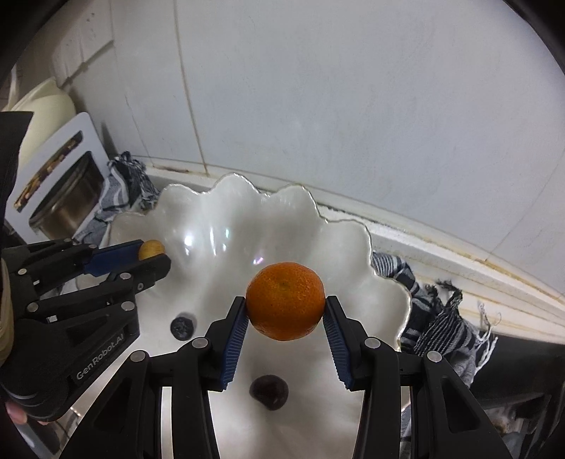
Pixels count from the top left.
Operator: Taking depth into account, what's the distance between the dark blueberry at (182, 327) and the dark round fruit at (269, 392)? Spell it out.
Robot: Four inches
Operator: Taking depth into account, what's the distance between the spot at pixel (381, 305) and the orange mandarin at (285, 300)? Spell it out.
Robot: Three inches
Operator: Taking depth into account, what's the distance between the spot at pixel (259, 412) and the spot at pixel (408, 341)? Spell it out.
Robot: Six inches
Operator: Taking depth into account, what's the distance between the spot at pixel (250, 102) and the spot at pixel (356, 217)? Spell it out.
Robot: Six inches
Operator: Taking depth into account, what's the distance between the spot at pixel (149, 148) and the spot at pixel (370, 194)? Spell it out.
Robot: Eleven inches
